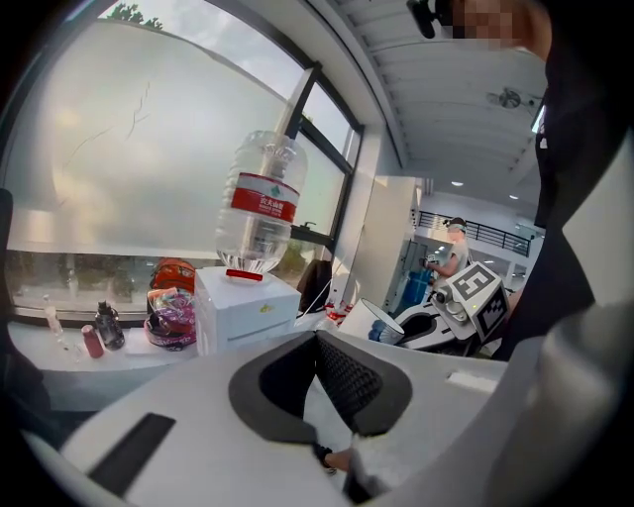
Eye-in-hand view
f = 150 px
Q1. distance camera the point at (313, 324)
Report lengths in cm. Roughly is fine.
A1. The point at (313, 324) appears at a camera distance of 119cm.

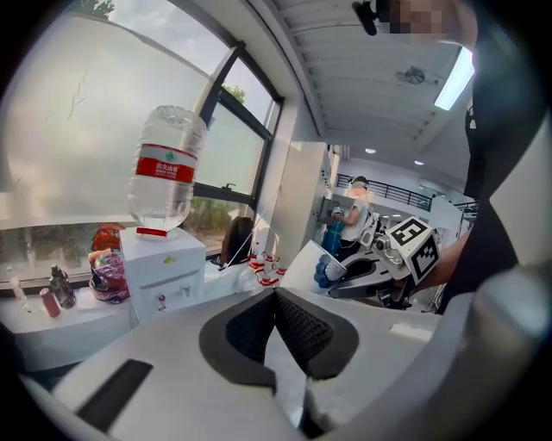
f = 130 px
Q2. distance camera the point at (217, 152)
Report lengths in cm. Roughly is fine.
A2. The point at (217, 152) appears at a camera distance of 102cm.

